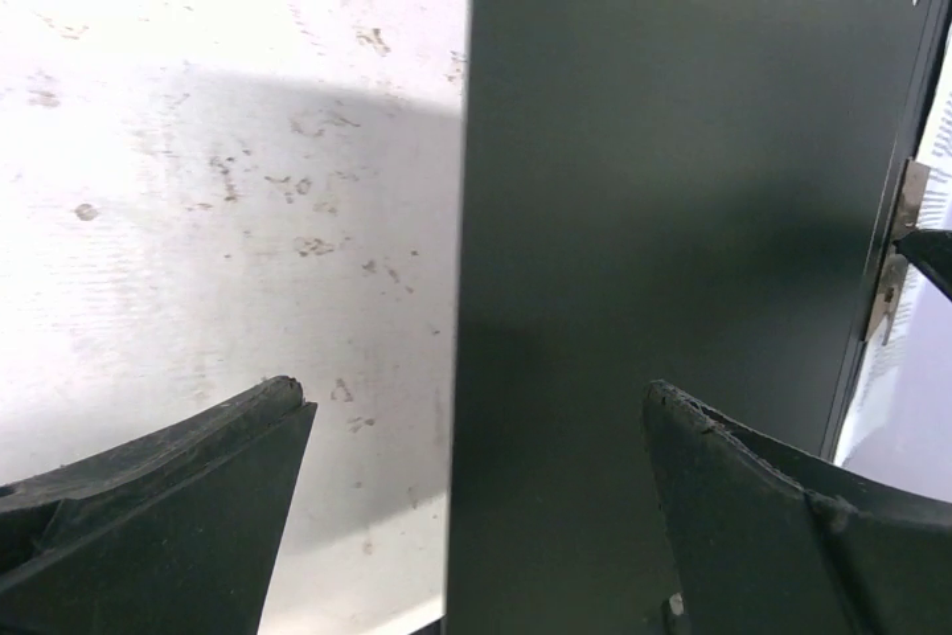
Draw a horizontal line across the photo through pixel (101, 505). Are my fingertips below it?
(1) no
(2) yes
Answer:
(1) no
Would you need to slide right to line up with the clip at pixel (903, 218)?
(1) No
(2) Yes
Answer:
(2) Yes
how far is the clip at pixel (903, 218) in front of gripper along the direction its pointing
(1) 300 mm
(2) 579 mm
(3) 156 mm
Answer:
(3) 156 mm
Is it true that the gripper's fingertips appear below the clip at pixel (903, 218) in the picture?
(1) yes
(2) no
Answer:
(1) yes
